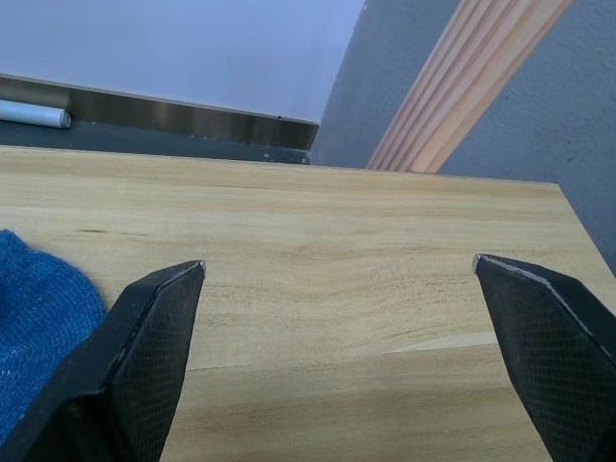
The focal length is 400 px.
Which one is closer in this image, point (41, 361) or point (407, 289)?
point (41, 361)

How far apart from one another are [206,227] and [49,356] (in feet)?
0.268

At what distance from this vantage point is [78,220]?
0.175 m

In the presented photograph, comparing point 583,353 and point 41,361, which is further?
point 41,361

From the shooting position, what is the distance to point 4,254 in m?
0.146

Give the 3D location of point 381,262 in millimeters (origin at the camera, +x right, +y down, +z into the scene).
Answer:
(39, 16, 208)

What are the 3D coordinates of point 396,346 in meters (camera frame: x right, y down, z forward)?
(0.041, 0.054, 0.182)

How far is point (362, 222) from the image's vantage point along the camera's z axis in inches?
8.66

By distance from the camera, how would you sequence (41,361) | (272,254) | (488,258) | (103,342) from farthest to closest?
(272,254) → (41,361) → (488,258) → (103,342)

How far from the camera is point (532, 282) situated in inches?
3.15

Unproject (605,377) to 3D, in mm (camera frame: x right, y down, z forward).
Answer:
(47, 23, 62)

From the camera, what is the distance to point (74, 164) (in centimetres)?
18.8

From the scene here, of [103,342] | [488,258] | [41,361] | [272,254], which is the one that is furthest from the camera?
[272,254]

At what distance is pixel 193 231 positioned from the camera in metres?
0.187

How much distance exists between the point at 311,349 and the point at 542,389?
0.345ft

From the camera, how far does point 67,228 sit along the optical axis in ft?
0.562

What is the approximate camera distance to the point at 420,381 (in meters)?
0.176

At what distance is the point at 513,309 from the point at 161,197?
6.36 inches

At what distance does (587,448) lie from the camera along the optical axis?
0.066m

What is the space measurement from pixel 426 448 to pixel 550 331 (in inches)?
4.37

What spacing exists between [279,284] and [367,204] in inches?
3.01

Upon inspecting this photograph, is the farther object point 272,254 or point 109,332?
point 272,254

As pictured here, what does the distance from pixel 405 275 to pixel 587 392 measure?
5.57 inches
